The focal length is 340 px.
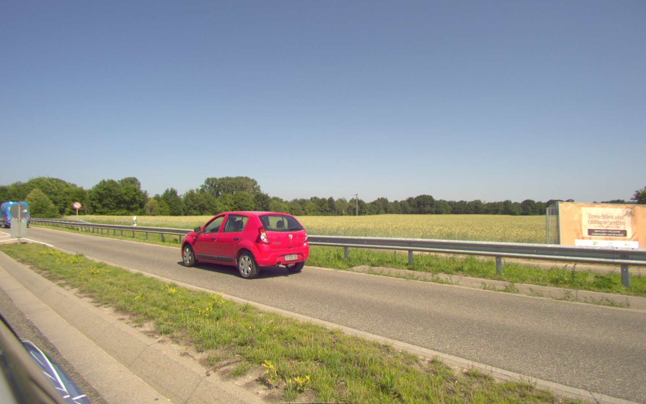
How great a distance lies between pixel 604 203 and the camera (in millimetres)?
11751

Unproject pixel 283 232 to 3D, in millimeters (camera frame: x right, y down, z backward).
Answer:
(-711, 632, -6893)

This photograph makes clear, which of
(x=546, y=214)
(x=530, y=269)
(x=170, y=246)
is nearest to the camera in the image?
(x=530, y=269)

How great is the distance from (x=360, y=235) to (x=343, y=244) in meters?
9.08

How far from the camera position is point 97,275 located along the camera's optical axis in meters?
7.81

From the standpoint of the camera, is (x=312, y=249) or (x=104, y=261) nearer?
(x=312, y=249)

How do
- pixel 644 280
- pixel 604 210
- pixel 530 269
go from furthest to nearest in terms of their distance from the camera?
1. pixel 604 210
2. pixel 530 269
3. pixel 644 280

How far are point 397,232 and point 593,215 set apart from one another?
9.18 metres

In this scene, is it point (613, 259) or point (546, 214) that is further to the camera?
point (546, 214)

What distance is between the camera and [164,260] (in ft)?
39.8

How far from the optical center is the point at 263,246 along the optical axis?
7027mm

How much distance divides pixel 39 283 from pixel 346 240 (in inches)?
279

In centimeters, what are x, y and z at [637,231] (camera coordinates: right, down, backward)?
(1119, 104, -1176)

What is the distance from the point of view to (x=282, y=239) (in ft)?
22.4

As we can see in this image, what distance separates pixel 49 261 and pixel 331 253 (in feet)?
29.2

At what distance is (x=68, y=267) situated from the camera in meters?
8.73

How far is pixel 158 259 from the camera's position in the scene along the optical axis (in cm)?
1257

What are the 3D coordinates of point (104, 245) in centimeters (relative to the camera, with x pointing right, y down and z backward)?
(-1241, 252, -1951)

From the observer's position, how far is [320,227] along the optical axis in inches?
306

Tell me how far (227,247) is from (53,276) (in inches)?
153

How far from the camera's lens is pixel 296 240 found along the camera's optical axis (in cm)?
686

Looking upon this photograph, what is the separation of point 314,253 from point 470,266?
5.05 m

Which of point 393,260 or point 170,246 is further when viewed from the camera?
point 170,246
